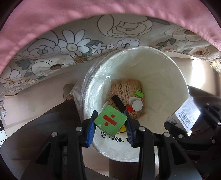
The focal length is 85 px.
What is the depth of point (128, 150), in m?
0.174
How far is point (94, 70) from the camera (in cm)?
13.2
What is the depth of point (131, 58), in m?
0.166
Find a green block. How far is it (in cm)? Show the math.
Position in the image: (110, 121)
Edges: (100, 113), (120, 128)
Size in the image = √((120 - 100)² + (128 - 113)²) = 25 px
Physical size ≈ 2.8 cm
Depth = focal length · physical size / size in the image = 85 · 2.8 / 25 = 9.5 cm
